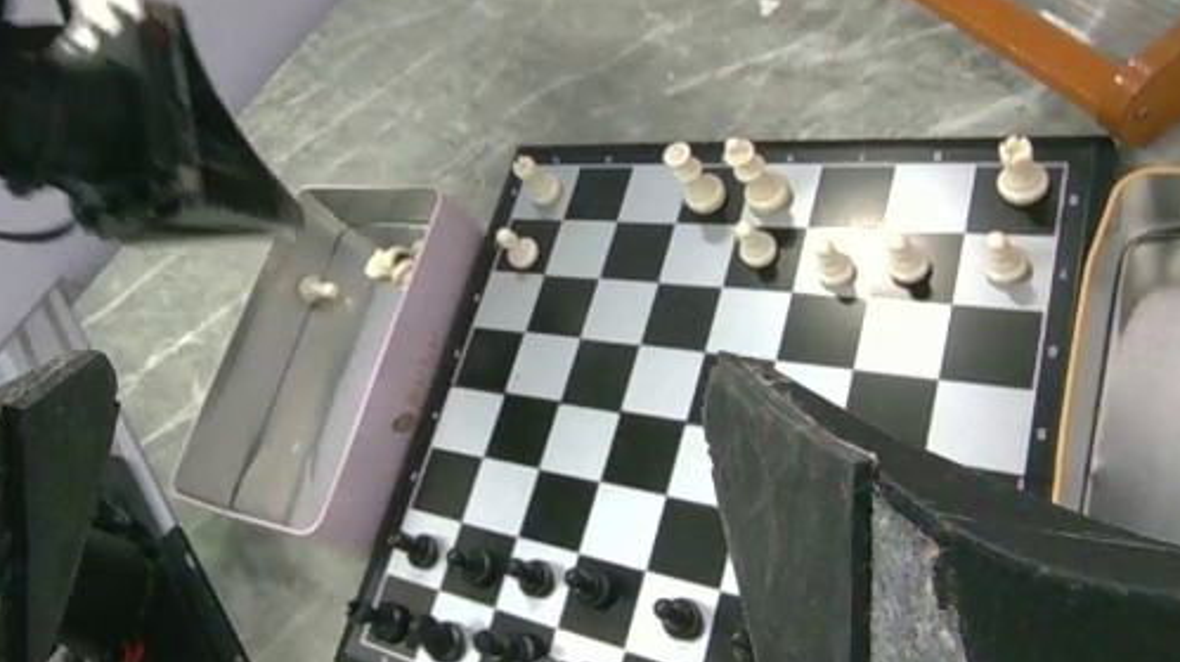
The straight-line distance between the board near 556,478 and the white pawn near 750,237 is 0.137 metres.
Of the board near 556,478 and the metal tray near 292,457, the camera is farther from the metal tray.
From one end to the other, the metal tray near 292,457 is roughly 0.199 metres.
